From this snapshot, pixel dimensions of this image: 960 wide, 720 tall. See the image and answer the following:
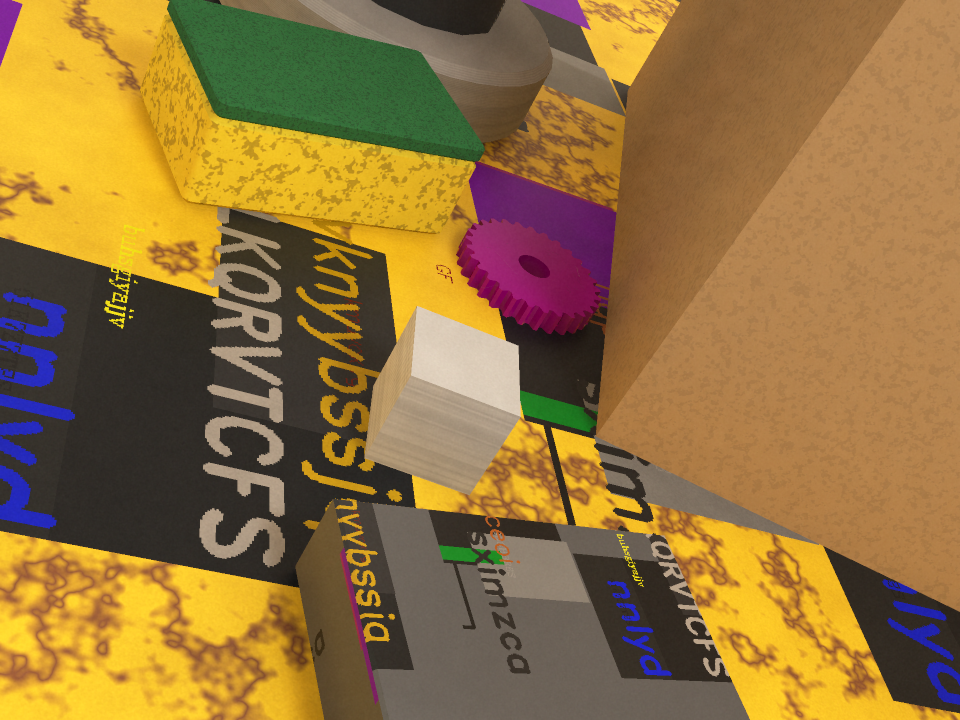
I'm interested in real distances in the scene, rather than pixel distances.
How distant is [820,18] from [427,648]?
22.1 centimetres

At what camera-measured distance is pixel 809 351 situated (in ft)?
1.141

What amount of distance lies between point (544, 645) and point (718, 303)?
0.126m

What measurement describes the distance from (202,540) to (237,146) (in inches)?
5.37

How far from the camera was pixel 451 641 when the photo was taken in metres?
0.249

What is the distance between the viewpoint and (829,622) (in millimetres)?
357

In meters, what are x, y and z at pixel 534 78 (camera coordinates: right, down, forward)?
(0.022, -0.114, 0.486)

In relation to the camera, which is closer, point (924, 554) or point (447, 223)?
point (924, 554)

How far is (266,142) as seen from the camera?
36.3 cm

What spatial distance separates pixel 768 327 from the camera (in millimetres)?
345

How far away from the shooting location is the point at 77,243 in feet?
1.088

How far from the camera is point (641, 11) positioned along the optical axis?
2.426 ft

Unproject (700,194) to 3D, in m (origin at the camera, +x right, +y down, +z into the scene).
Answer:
(0.072, -0.054, 0.389)

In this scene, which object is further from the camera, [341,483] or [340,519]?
[341,483]

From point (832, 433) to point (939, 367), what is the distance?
0.121 feet

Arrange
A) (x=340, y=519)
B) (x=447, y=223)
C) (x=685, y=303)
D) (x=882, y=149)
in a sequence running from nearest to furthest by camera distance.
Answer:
(x=340, y=519)
(x=882, y=149)
(x=685, y=303)
(x=447, y=223)

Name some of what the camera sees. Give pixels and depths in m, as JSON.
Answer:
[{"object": "gear", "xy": [528, 276], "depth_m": 0.414}, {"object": "sponge", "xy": [304, 121], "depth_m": 0.363}]

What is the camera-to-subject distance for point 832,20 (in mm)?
340
